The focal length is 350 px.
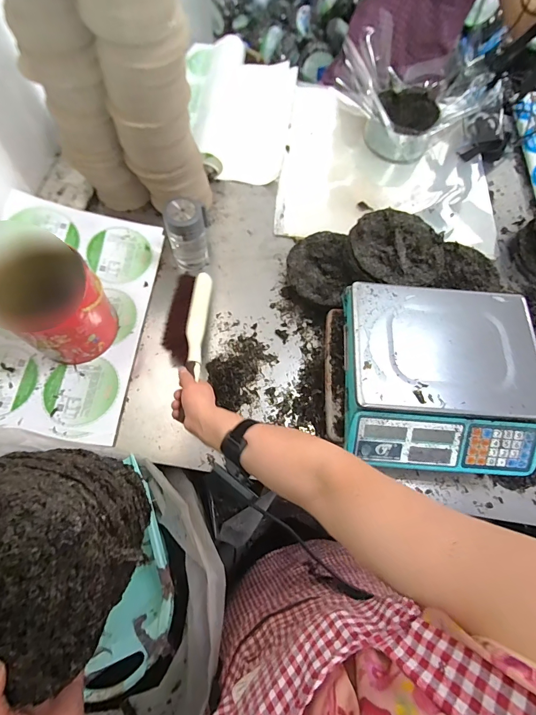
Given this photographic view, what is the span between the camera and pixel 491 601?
20.2 cm

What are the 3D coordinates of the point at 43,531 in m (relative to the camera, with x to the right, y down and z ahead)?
(-0.196, 0.150, 0.314)

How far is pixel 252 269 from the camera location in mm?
822

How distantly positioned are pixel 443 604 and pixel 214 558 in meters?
0.41

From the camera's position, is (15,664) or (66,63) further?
(66,63)

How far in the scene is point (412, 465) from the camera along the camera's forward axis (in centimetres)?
59.8

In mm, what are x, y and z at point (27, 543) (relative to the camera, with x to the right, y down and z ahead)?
(-207, 159, 310)

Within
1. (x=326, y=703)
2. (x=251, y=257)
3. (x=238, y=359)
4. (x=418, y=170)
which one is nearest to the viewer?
(x=326, y=703)

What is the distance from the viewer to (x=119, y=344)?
2.387 ft

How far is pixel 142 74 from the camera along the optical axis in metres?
0.55

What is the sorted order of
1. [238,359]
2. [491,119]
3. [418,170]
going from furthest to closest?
[418,170] > [491,119] > [238,359]

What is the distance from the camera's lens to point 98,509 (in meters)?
0.35

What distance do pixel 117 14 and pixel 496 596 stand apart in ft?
2.49

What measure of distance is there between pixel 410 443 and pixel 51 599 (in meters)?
0.51

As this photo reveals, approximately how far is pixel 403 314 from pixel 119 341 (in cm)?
56.2

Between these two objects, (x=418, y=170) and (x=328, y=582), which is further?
(x=418, y=170)

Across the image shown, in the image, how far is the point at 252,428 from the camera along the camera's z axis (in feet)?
1.54

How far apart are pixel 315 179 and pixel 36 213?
28.32 inches

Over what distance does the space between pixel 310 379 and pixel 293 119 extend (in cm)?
77.4

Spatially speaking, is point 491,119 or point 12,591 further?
point 491,119

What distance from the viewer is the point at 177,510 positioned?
610 millimetres

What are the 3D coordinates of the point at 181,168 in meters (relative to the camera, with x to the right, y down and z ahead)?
(-0.185, -0.403, 0.731)

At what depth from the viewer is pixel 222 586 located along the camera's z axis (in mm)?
528
